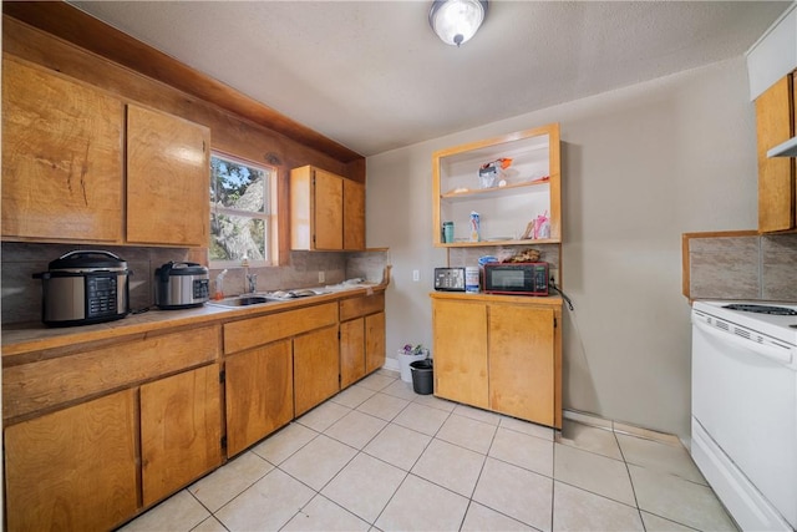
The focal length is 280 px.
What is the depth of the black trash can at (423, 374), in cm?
256.2
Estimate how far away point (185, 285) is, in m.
1.706
